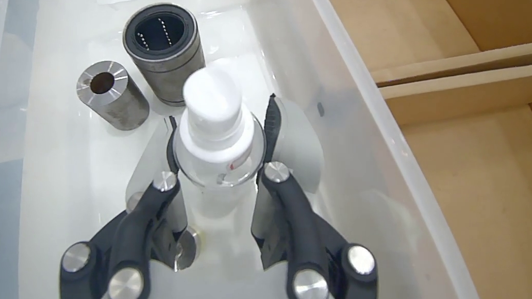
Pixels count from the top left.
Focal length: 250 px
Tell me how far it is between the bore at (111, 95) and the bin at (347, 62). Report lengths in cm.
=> 14.8 cm
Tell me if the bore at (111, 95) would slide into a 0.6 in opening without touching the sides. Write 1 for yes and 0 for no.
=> 0
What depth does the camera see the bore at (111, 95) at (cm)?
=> 16.9 cm
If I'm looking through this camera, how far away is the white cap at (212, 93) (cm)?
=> 7.6 cm
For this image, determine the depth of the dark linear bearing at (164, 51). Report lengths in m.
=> 0.156 m
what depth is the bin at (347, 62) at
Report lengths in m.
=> 0.119 m
